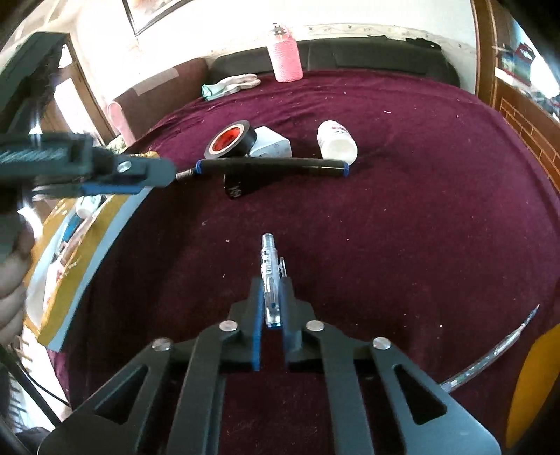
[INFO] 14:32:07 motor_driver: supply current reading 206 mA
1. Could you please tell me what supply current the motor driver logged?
206 mA
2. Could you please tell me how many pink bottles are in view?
There is one pink bottle.
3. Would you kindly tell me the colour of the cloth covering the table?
The cloth covering the table is dark maroon.
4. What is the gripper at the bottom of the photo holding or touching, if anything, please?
A slim, pen-like object
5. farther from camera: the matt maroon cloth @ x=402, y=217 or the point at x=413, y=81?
point at x=413, y=81
